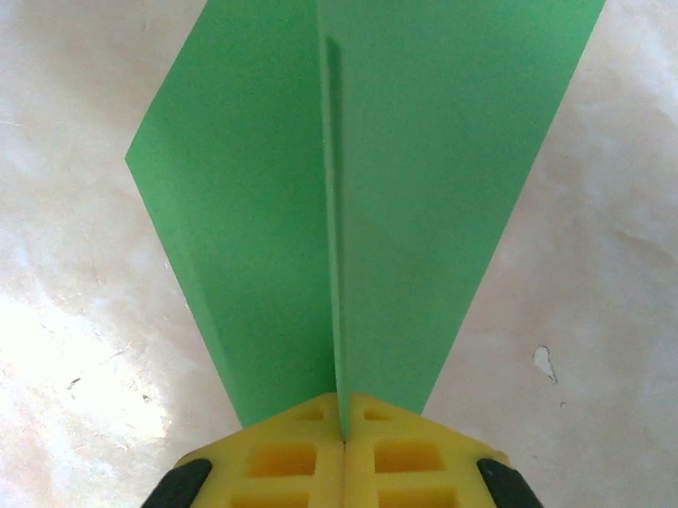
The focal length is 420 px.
1. Depth reading at pixel 446,242 in millimeters? Number only.
112
2. How far does pixel 542,357 lie from the point of view of this shot in millimeters? Number only.
119
3. Compute the norm of the vector from pixel 18,106 to pixel 446,242. I need it in millimeters. Number only.
110
4. Taking depth into account, what's the distance between pixel 542,357 and pixel 131,336 in millimeters? Number only.
111
